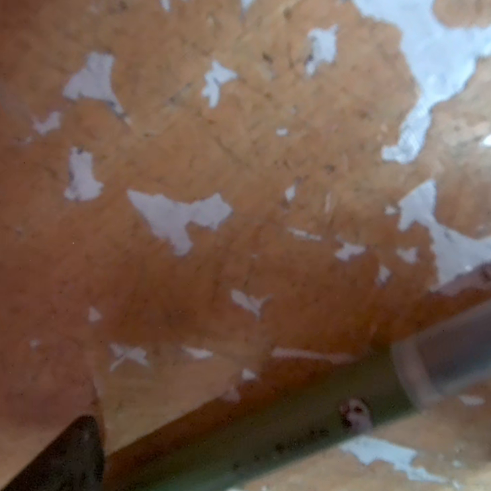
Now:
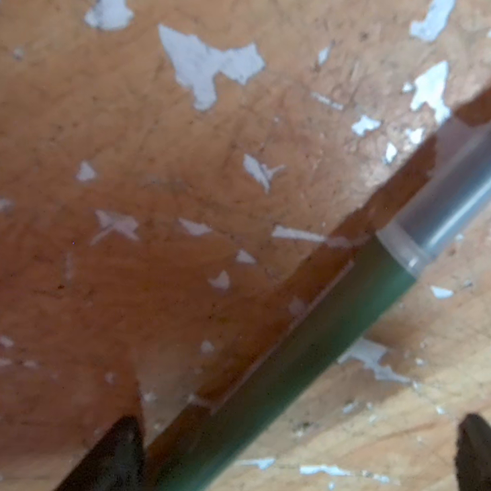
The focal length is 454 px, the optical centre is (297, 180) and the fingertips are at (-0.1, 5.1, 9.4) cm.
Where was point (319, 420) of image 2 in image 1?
out of view
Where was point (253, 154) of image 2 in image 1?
[238, 287]
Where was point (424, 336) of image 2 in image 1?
[457, 441]
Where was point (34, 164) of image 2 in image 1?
[51, 312]
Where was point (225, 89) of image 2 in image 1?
[199, 236]
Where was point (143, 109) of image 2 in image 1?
[129, 260]
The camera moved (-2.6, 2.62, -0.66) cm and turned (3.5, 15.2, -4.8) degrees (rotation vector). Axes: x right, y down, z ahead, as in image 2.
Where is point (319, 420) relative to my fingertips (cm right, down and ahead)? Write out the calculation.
In image 1: out of view, so can't triangulate
Depth by eye ≈ 10.9 cm
Right of the camera ≈ 0.5 cm
Down from the camera ≈ 5.4 cm
Offset = (right, down, depth) - fingertips = (0.5, 5.4, 10.9) - (-0.1, 5.1, 9.4) = (0.6, 0.3, 1.5) cm
Between the fingers? maybe
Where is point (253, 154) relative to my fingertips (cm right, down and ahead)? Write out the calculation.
In image 1: (238, 287)
Lens distortion: small
With the camera's turn undone = (238, 287) rotated by (-3.5, -15.2, 4.8) degrees = (95, 315)
Disparity in y = 315 - 154 = 161 px
Pixels from centre = 315 - 180 = 135 px
Depth = (focal length * move down - pixels from centre * move ahead) / disparity = (454 * 2.62 - 135 * (-0.66)) / 161 = (1189.48 - (-89.1)) / 161 = 1278.58 / 161 = 7.9 cm
Right of the camera = (x - centre x) * depth / focal length = (253 - 297) * 7.9 / 454 = -0.8 cm
Down from the camera = (y - centre y) * depth / focal length = (154 - 180) * 7.9 / 454 = -0.5 cm
Offset = (right, down, depth) - fingertips = (-0.8, -0.5, 7.9) - (-0.1, 5.1, 9.4) = (-0.7, -5.6, -1.5) cm
Between the fingers? no
